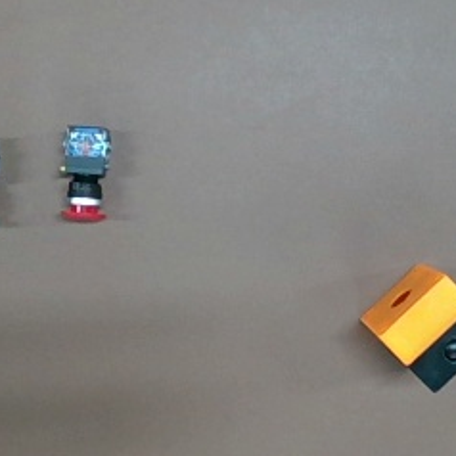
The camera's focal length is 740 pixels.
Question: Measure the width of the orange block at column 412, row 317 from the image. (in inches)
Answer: Approx. 2.8in.

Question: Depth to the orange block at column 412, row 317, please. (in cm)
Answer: Approx. 58.2cm.

